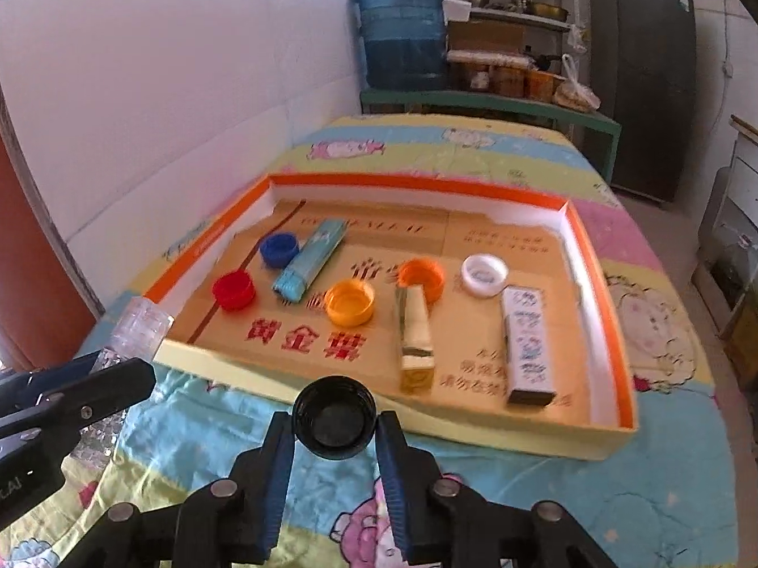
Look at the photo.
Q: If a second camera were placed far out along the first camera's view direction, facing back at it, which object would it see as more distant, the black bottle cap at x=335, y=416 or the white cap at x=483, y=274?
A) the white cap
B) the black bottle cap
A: B)
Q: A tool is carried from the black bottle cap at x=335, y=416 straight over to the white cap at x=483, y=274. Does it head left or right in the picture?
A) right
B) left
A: A)
